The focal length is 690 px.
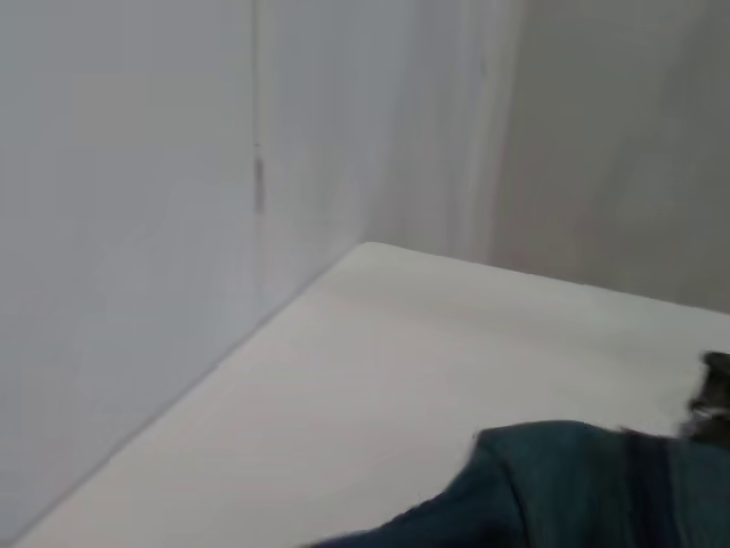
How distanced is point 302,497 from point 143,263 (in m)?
0.161

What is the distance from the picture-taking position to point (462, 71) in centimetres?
97.9

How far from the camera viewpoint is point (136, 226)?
387 millimetres

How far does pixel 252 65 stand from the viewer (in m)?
0.462

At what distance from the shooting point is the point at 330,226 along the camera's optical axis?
25.65 inches

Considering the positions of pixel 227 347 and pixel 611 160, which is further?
pixel 611 160

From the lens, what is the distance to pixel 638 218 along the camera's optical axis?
4.801 ft

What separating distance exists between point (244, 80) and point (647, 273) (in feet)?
4.139

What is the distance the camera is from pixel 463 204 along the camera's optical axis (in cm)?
117.8

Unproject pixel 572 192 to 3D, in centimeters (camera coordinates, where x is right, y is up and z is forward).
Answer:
(45.5, 18.0, 148.3)

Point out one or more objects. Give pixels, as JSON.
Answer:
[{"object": "bag", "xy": [570, 492]}]

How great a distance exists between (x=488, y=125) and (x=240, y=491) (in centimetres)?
97.5

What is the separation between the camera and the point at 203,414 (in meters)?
0.458

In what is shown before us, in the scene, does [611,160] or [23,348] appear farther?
[611,160]

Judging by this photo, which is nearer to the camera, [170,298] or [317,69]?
[170,298]

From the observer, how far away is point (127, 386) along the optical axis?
0.411 m

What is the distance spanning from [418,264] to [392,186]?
12.9 cm

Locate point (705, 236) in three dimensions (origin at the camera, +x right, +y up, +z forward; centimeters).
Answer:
(71.3, 8.3, 143.9)
